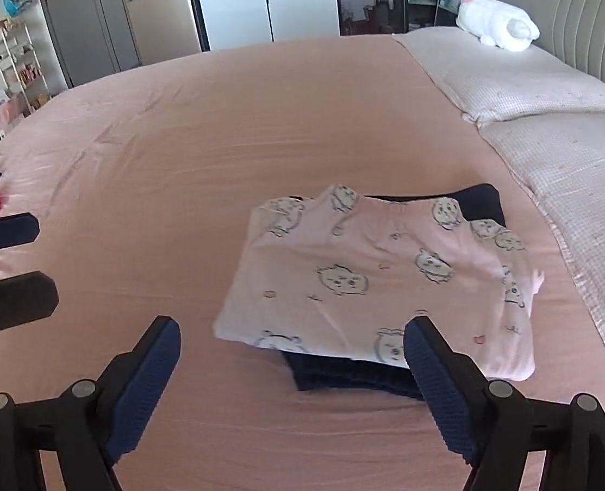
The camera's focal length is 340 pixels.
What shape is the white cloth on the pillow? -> It is rolled into a rough cylinder.
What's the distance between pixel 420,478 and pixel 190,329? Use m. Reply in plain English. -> From pixel 420,478 to pixel 190,329 it is 0.243 m.
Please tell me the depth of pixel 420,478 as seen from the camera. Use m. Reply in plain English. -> Measured from the camera, pixel 420,478 is 0.195 m away.
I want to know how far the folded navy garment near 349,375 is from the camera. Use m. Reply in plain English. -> The range from the camera to the folded navy garment near 349,375 is 0.249 m.
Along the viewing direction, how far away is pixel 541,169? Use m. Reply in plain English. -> Seen from the camera, pixel 541,169 lies at a depth of 0.356 m.
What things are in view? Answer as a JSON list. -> ["bed with a pink sheet", "light pink garment with cartoon print", "navy folded garment", "pillows", "rolled white cloth", "cabinets", "shelf rack", "black gripper fingers"]
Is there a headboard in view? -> Yes, at the top right.
